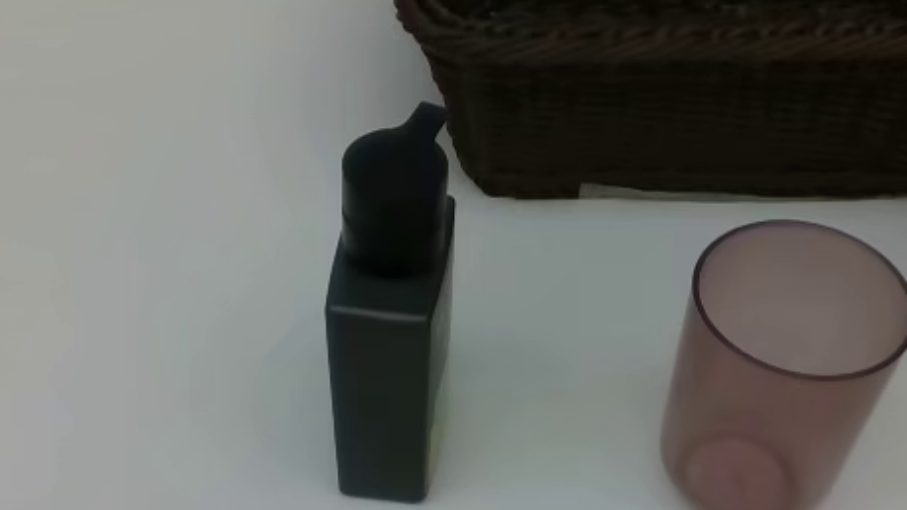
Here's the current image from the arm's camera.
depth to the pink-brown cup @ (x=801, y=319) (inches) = 16
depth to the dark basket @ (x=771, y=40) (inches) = 18
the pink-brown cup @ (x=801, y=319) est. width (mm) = 64
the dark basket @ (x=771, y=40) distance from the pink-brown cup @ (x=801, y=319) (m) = 0.12
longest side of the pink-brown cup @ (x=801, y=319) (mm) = 107
